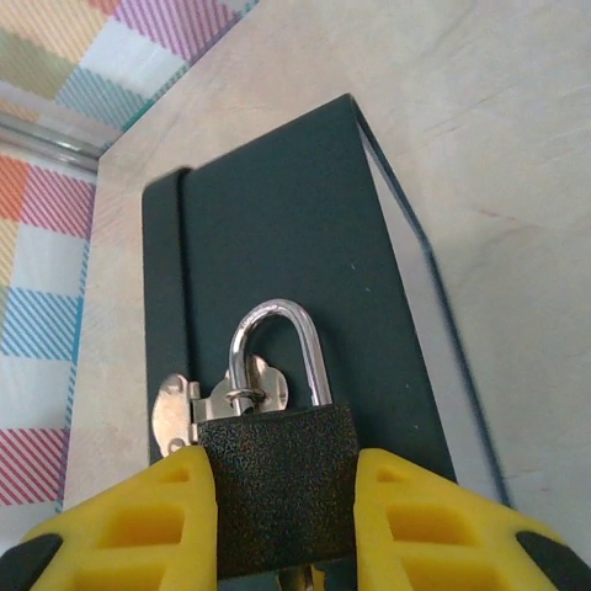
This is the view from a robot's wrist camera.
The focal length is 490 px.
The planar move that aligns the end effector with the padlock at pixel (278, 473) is 0.1 centimetres left and 0.6 centimetres up.
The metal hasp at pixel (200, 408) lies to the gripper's left.
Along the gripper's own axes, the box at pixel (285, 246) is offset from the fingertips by 0.0 centimetres left, 2.6 centimetres up and 5.7 centimetres forward.
